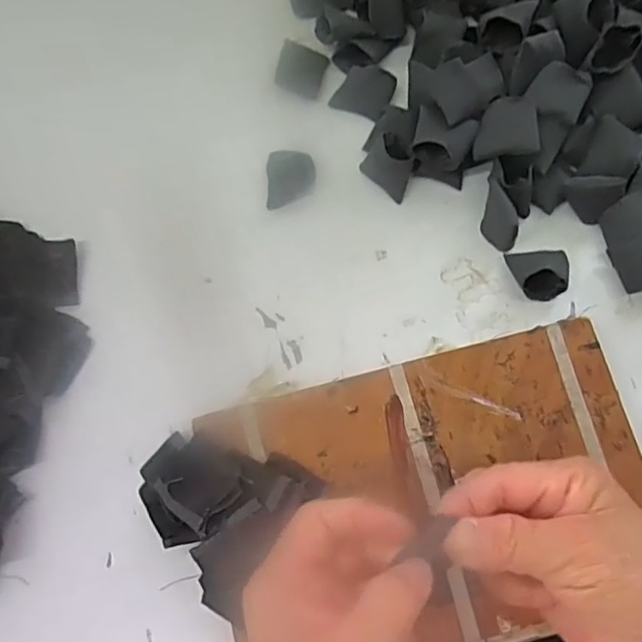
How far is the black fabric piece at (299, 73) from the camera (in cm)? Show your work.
Edge pixels: (277, 61), (324, 77)
Real size ≈ 3.8 cm
Apparent size = √((324 − 277)² + (77 − 61)²) = 50 px
Focal length ≈ 590 px
Depth = focal length × real size ÷ apparent size = 590 × 3.8 ÷ 50 = 44.8 cm
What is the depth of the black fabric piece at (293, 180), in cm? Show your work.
Edge pixels: (278, 150), (278, 209)
Real size ≈ 4.4 cm
Apparent size = 209 − 150 = 59 px
Depth = focal length × real size ÷ apparent size = 590 × 4.4 ÷ 59 = 44.0 cm
